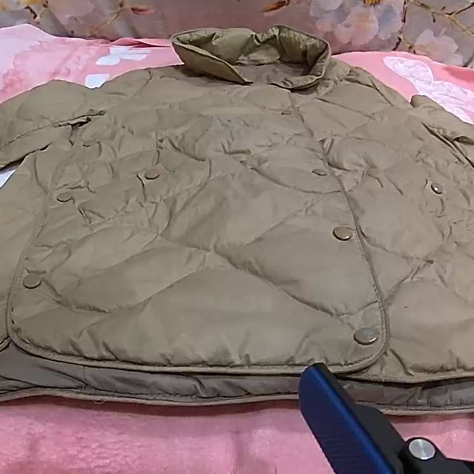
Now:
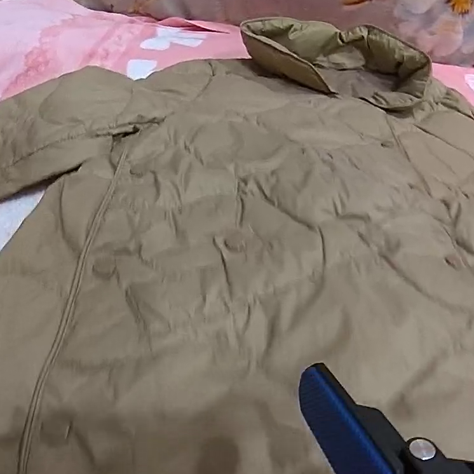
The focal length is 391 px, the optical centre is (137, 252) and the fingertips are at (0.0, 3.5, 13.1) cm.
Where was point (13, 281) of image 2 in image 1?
[0, 215]
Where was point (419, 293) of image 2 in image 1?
[278, 185]
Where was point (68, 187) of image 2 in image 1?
[39, 157]
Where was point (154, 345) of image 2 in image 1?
[95, 228]
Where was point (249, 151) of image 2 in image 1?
[166, 124]
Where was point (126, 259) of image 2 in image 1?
[79, 190]
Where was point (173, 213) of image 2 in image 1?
[109, 163]
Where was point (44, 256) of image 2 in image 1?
[23, 195]
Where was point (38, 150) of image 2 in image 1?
[16, 138]
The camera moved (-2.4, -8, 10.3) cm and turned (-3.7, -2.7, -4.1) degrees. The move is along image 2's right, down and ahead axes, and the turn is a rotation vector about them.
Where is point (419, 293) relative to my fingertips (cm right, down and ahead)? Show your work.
Match in image 1: (278, 185)
Lens distortion: too large to triangulate
Depth ~ 16.2 cm
Right of the camera ~ 14.5 cm
Down from the camera ~ 2.1 cm
From the fingertips = (right, down, depth) - fingertips = (14.5, 2.1, 16.2) - (0.0, 3.5, 13.1) = (14.5, -1.4, 3.1) cm
Between the fingers? no
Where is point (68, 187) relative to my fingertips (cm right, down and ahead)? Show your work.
Match in image 1: (39, 157)
Lens distortion: too large to triangulate
Depth ~ 26.4 cm
Right of the camera = (x - centre x) * depth / focal length = (68 - 137) * 26.4 / 391 = -4.7 cm
Down from the camera = (y - centre y) * depth / focal length = (187 - 252) * 26.4 / 391 = -4.4 cm
From the fingertips = (right, down, depth) - fingertips = (-4.7, -4.4, 26.4) - (0.0, 3.5, 13.1) = (-4.7, -7.9, 13.3) cm
Between the fingers? no
